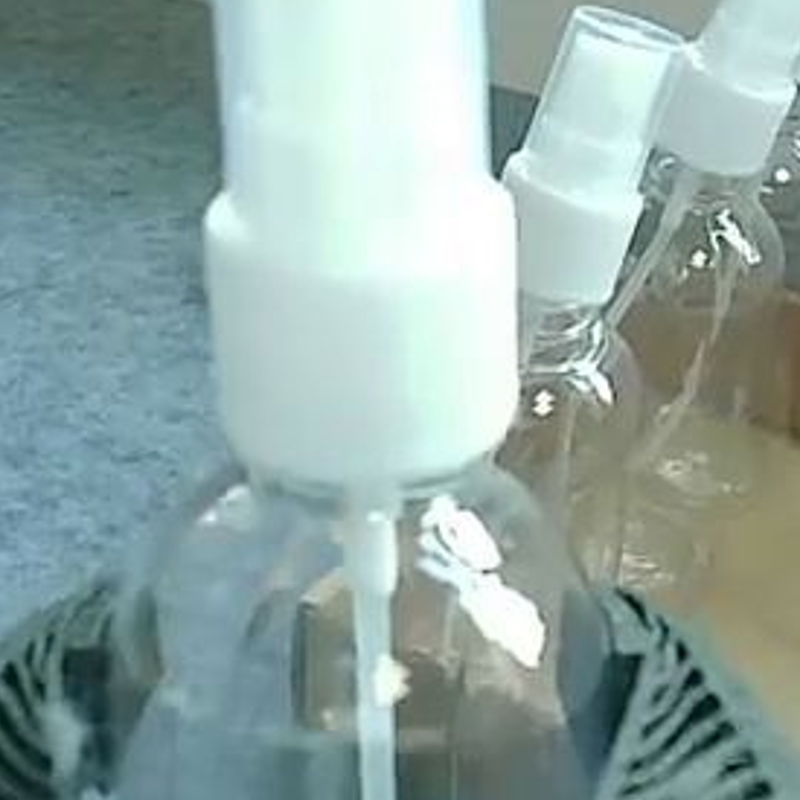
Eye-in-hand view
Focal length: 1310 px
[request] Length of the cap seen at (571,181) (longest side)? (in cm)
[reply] Looks like 4.4 cm.
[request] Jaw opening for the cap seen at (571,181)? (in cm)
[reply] About 1.7 cm across.
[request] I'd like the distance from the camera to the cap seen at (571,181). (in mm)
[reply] I'd estimate 193 mm.
